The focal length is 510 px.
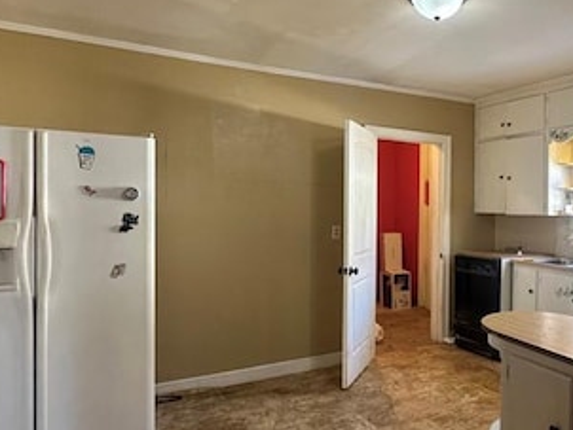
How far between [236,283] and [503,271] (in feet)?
7.53

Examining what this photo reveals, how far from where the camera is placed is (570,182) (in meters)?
4.18

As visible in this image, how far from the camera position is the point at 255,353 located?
164 inches

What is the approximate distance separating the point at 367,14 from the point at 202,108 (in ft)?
5.13

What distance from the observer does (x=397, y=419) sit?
10.5ft

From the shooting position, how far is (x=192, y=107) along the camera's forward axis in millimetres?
4014

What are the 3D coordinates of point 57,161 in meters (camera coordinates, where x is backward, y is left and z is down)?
(-2.90, 1.07, -0.26)

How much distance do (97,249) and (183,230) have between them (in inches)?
40.6

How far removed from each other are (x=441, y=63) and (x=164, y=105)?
2061 millimetres

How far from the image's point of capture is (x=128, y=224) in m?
3.03

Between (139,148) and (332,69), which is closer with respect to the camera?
(139,148)

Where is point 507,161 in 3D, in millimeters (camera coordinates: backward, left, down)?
(-4595, -2142, -517)

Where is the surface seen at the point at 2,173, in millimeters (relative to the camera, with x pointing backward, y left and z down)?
(-2819, 1271, -195)

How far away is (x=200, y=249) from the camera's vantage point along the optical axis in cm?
404

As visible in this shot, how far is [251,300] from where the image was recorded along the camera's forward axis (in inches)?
164

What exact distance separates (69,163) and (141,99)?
1.13m

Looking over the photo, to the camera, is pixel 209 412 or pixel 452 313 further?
pixel 452 313

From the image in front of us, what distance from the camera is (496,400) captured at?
11.1 feet

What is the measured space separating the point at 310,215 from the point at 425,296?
10.6 feet

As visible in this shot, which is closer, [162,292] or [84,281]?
[84,281]

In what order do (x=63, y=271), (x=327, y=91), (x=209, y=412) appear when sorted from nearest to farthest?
(x=63, y=271) < (x=209, y=412) < (x=327, y=91)

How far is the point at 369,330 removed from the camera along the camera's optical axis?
13.9 feet

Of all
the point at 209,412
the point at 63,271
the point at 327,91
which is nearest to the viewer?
the point at 63,271
